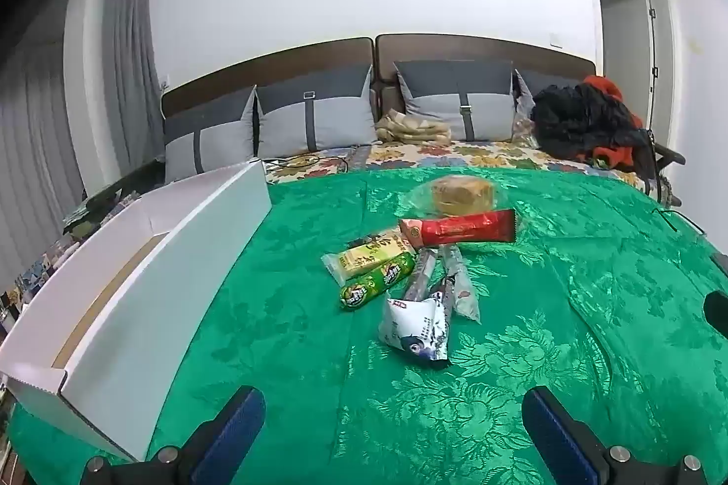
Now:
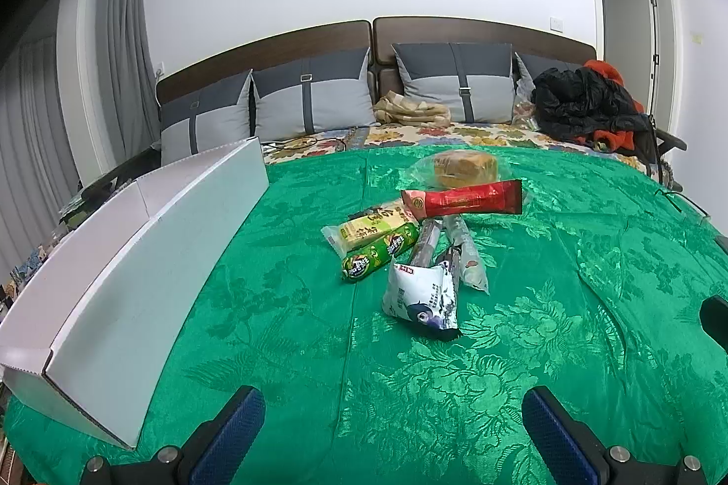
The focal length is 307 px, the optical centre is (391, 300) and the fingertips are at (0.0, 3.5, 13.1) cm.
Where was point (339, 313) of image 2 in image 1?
[337, 341]
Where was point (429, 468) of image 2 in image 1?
out of view
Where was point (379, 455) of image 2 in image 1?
[372, 475]
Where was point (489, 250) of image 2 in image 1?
[482, 279]
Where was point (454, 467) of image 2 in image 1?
out of view
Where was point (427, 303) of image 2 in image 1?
[419, 335]
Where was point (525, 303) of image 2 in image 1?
[515, 332]
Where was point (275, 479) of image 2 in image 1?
out of view
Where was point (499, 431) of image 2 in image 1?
[484, 455]
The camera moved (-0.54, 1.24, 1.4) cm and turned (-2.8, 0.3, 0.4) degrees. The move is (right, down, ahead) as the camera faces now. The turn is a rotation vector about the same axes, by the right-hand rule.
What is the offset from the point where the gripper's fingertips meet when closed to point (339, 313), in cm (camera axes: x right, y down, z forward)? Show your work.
Same point in image 1: (337, 341)
Lens distortion: too large to triangulate
Depth by eye ≈ 25.5 cm
Right of the camera = (x - centre x) * depth / focal length = (339 - 391) * 25.5 / 307 = -4.3 cm
Down from the camera = (y - centre y) * depth / focal length = (313 - 300) * 25.5 / 307 = 1.1 cm
Offset = (right, down, depth) - fingertips = (-4.3, 1.1, 25.5) - (0.0, 3.5, 13.1) = (-4.3, -2.4, 12.4) cm
Between the fingers? no
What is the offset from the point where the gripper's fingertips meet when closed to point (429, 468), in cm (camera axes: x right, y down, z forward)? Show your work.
Same point in image 1: out of view, so can't triangulate
Depth by eye ≈ 15.6 cm
Right of the camera ≈ 2.2 cm
Down from the camera ≈ 9.6 cm
Offset = (right, down, depth) - fingertips = (2.2, 9.6, 15.6) - (0.0, 3.5, 13.1) = (2.2, 6.1, 2.5) cm
Between the fingers? no
